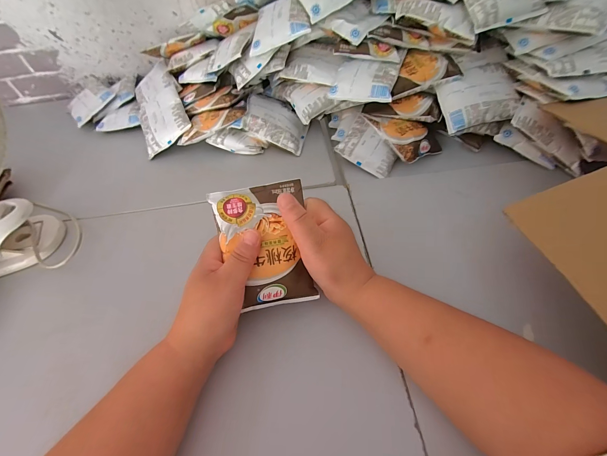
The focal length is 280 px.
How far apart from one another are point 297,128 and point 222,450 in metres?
0.447

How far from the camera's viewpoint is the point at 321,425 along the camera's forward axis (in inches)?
10.93

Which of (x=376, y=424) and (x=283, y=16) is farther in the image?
(x=283, y=16)

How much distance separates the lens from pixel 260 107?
0.467 meters

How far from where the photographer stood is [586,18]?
0.345 meters

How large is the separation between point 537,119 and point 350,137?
264 millimetres

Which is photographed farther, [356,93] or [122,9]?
[122,9]

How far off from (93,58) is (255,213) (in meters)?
0.610

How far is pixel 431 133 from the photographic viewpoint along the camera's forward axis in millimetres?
455

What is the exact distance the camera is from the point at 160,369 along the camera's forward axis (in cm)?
23.2

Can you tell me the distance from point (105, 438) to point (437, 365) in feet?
0.861

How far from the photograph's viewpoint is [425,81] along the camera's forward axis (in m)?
0.417

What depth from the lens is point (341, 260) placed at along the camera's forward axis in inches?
10.41

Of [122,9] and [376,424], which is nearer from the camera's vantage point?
[376,424]

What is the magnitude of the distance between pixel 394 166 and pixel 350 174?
0.245 feet

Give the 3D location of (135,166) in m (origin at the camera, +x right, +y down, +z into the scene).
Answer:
(-0.296, -0.108, 0.490)

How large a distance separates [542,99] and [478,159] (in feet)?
0.359

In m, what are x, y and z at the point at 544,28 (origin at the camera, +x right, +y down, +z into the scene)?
(0.322, -0.266, 0.370)

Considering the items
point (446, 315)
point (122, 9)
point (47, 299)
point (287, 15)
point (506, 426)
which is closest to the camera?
point (506, 426)

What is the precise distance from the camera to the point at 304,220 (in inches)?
10.42

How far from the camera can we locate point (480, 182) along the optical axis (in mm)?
420

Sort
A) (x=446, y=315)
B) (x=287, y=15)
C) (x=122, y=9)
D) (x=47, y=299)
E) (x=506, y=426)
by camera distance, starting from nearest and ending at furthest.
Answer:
(x=506, y=426), (x=446, y=315), (x=47, y=299), (x=287, y=15), (x=122, y=9)

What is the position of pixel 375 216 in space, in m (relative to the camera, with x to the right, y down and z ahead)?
(0.101, -0.016, 0.391)
